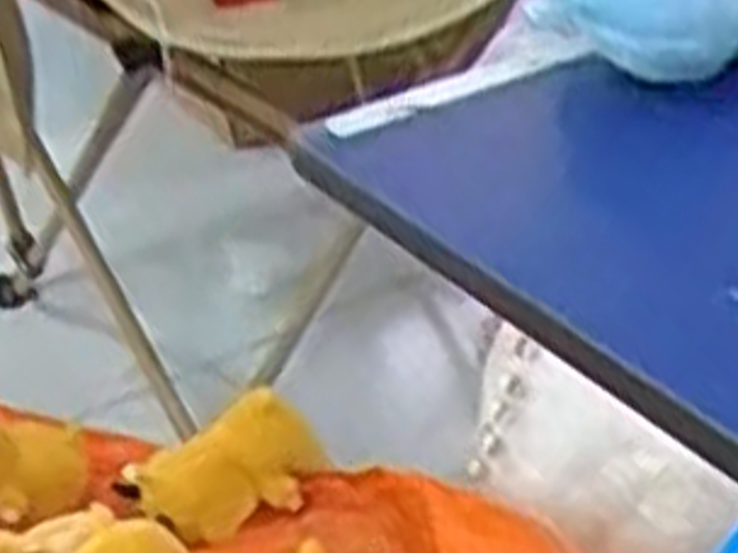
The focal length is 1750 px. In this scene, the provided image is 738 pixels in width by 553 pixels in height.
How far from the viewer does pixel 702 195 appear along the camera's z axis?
0.805 meters

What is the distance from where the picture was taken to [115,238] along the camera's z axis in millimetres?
1696

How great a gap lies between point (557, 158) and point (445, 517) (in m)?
0.403

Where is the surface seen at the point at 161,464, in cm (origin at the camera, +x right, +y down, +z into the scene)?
(-15.6, 14.2, 133.2)

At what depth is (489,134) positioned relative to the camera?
29.34 inches

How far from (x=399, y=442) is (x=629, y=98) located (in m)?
0.975

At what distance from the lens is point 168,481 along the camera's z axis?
1.315 m

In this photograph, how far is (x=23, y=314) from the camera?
174.9cm

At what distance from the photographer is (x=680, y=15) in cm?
68.6

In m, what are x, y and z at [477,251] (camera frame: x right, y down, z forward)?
(0.048, -0.011, 0.779)

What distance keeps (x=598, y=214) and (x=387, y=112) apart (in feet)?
0.409

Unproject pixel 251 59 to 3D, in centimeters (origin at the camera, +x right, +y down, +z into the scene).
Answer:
(-9.8, -18.2, 149.9)

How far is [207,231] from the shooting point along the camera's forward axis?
5.747 feet

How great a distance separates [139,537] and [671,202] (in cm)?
49.8

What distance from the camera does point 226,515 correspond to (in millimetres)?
1337

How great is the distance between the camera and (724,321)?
2.772 ft

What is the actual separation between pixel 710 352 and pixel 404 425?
860mm

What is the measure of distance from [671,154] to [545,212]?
0.064m
